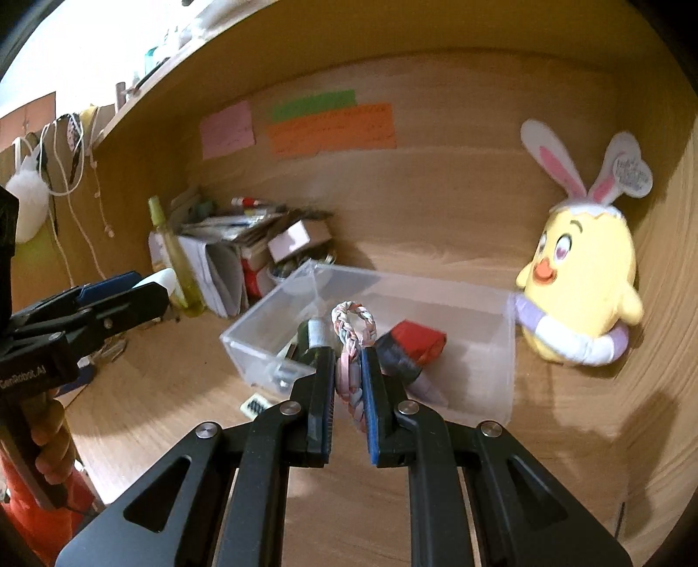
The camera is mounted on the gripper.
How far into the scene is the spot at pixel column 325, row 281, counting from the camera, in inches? 14.2
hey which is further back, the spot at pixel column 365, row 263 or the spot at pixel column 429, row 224 spot at pixel column 365, row 263
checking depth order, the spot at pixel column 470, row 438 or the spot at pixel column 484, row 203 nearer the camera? spot at pixel column 470, row 438
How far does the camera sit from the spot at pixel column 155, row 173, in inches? 17.1
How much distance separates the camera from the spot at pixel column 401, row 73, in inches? 10.2
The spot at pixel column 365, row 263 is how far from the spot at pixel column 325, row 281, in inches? 4.1
